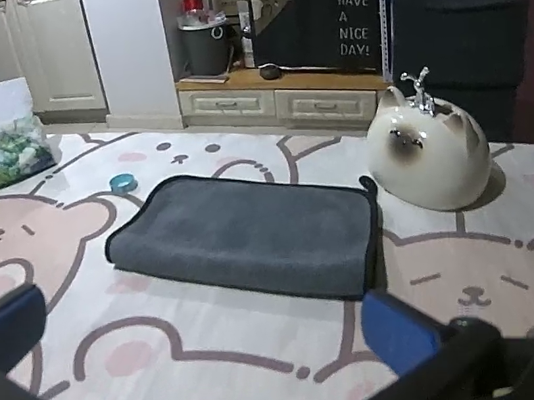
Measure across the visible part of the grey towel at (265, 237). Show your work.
Real size ≈ 30.5 cm
Endpoints: (110, 236), (377, 238)
Apparent size = √((377 - 110)² + (238 - 236)²) = 267 px
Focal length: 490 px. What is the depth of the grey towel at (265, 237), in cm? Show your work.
Distance from the camera = focal length · real size / apparent size = 490 · 30.5 / 267 = 56.0 cm
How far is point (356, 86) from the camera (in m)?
2.154
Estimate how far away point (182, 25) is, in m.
2.364
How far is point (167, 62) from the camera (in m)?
2.416
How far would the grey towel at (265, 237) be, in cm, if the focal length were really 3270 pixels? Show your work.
Distance from the camera = focal length · real size / apparent size = 3270 · 30.5 / 267 = 373.5 cm
